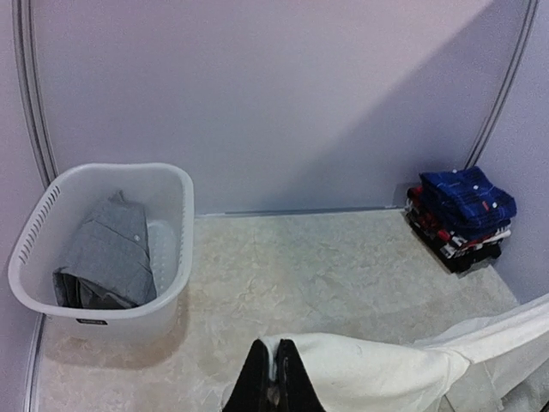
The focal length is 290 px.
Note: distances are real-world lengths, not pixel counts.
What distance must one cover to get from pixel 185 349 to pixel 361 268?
40.9 cm

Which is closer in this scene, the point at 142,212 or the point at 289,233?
the point at 142,212

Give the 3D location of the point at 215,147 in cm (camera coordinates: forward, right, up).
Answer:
(59.8, -11.8, 11.3)

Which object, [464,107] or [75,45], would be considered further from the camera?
[464,107]

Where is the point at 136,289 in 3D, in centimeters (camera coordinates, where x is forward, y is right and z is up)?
(39.3, -20.4, -13.3)

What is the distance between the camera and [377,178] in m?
0.77

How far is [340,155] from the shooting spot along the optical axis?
688 mm

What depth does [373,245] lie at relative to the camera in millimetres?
689

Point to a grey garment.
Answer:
(107, 253)

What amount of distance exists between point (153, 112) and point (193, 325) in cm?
40.0

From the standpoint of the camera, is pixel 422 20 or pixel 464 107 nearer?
pixel 422 20

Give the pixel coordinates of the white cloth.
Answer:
(369,373)

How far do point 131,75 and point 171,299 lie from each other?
1.294 ft

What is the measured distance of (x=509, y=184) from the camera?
26.96 inches

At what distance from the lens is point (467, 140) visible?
76.2 cm

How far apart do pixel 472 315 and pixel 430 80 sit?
0.58 meters

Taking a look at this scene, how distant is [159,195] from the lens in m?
0.58

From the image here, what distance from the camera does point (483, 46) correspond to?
0.56 meters

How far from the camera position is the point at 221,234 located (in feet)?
2.10
